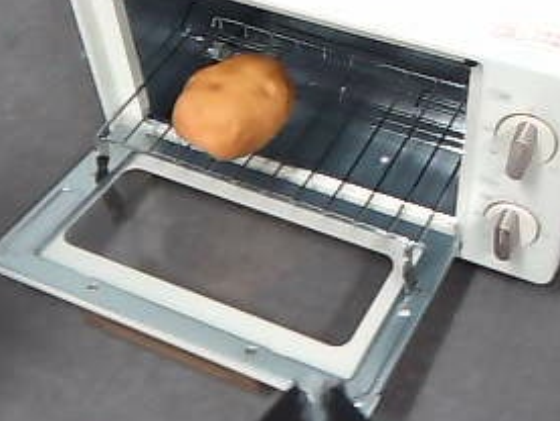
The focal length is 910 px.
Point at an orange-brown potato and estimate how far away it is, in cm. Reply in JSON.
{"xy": [235, 102], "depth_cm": 59.1}
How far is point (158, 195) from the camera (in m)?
0.726
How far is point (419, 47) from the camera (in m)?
0.521
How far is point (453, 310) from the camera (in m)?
0.644
